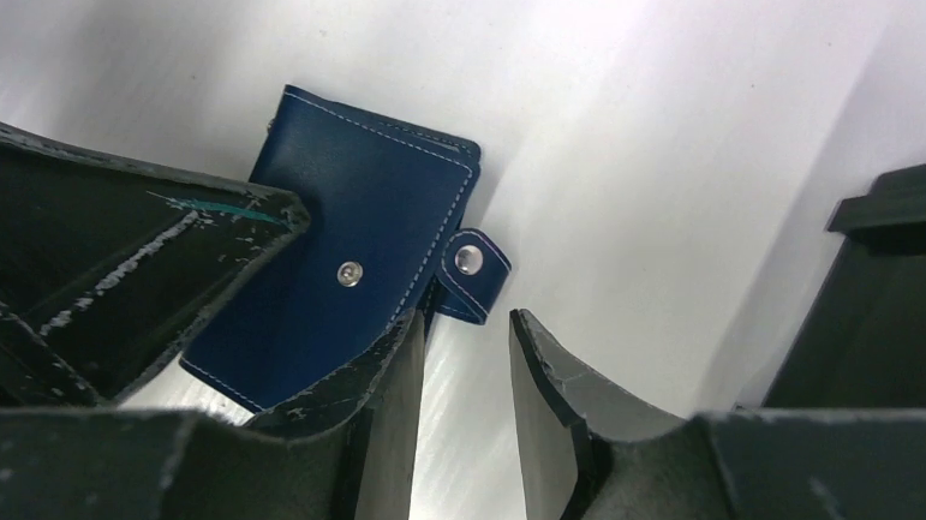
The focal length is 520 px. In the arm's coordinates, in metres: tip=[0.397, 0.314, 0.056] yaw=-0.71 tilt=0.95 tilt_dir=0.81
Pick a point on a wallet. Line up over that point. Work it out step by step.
Wallet: at (386, 258)
Where the gripper would land: (459, 312)
Gap right in the picture ≈ -0.025 m
Gap up in the picture ≈ 0.018 m
Picture right, in the arm's axes = (cos(yaw), sin(yaw)) = (cos(-0.71), sin(-0.71)) = (0.758, -0.652)
Picture up, in the arm's axes = (-sin(yaw), cos(yaw)) = (0.652, 0.758)
Move = gap right · picture right + gap up · picture up = -0.025 · (0.758, -0.652) + 0.018 · (0.652, 0.758) = (-0.007, 0.030) m
Goal = tip + move = (0.397, 0.314) + (-0.007, 0.030) = (0.390, 0.344) m
Distance to move = √((-0.007)² + 0.030²) = 0.031 m
Already lined up (within 0.02 m)? 0.031 ≥ 0.02, so no
